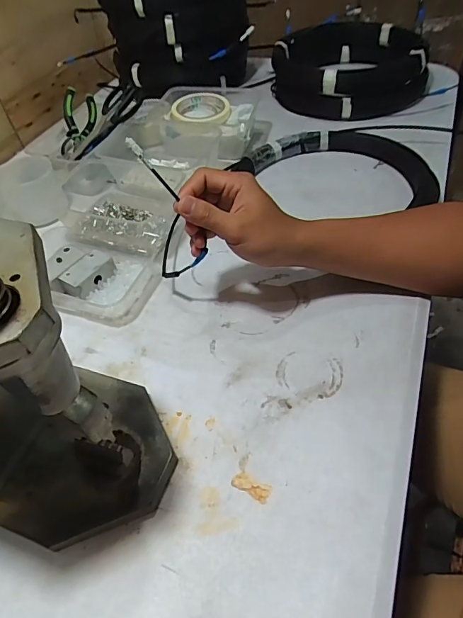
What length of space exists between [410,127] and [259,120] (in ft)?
0.87

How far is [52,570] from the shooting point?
0.33 m

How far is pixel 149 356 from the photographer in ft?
1.52

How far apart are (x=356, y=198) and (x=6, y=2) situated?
0.78 metres

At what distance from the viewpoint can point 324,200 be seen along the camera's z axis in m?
0.61

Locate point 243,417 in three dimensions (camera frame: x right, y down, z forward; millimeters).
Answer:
(12, 104, 401)

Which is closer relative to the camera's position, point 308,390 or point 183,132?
point 308,390

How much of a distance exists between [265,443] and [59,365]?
0.21 meters

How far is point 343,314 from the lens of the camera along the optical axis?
0.46m

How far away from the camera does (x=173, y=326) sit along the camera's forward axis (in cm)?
48.8

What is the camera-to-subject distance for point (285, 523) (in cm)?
33.3

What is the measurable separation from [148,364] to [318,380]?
0.18m

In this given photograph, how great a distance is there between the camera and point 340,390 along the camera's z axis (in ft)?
1.32

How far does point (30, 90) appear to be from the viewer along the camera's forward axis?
89.1cm

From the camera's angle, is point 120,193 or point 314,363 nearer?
point 314,363

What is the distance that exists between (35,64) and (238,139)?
592 mm

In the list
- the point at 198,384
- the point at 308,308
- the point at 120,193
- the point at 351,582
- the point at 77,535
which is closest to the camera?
the point at 351,582

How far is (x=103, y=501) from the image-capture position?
0.35m

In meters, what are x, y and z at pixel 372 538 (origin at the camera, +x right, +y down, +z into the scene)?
(0.108, 0.175, 0.318)

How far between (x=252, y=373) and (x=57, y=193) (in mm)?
419

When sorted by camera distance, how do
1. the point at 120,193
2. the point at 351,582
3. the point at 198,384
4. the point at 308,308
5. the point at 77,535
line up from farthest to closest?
the point at 120,193 → the point at 308,308 → the point at 198,384 → the point at 77,535 → the point at 351,582

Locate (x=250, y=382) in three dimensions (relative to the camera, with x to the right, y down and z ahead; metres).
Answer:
(0.020, 0.075, 0.423)

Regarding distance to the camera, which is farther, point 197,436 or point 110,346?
point 110,346
